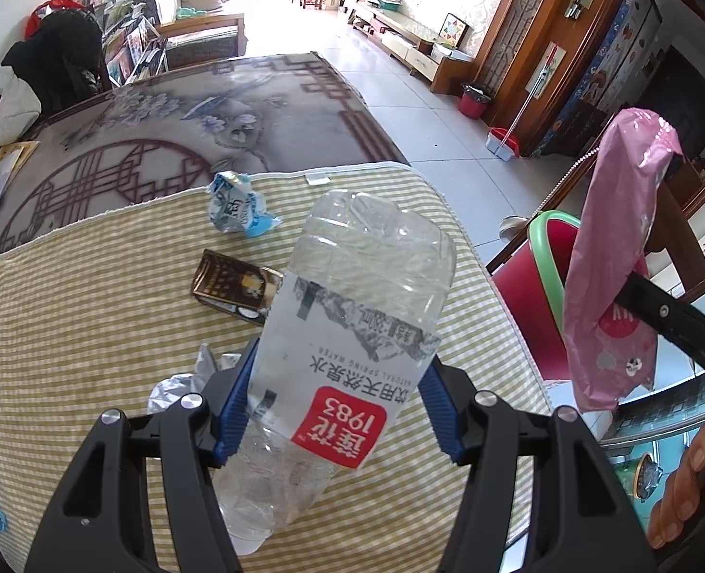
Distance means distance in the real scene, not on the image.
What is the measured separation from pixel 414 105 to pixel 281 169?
6.645 feet

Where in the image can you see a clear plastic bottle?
(342, 331)

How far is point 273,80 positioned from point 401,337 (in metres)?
0.531

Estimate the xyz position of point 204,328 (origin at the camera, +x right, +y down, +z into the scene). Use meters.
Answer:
(-0.126, 0.038, 0.230)

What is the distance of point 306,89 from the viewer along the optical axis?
42.1 centimetres

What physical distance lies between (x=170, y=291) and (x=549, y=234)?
483 mm

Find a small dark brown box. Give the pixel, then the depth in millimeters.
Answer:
(234, 285), 238 millimeters

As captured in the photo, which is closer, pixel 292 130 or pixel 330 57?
pixel 292 130

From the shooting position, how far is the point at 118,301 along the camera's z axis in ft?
0.714

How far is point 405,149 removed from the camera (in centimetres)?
157.6

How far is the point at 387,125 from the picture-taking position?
1.655 m

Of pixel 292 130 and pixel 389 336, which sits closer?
pixel 389 336

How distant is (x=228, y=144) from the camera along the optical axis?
329 mm

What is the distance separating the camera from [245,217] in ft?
0.804

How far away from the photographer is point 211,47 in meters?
1.223

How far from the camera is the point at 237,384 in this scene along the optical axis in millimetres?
87

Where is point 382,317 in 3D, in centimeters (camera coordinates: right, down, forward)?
(0.9, 0.9, 8.4)

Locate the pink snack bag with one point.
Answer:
(616, 264)

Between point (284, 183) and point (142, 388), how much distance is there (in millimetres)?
256

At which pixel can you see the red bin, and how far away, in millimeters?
(535, 302), 283 millimeters

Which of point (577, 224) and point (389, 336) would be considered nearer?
point (389, 336)

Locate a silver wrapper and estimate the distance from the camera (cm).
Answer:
(179, 384), 16.6 cm
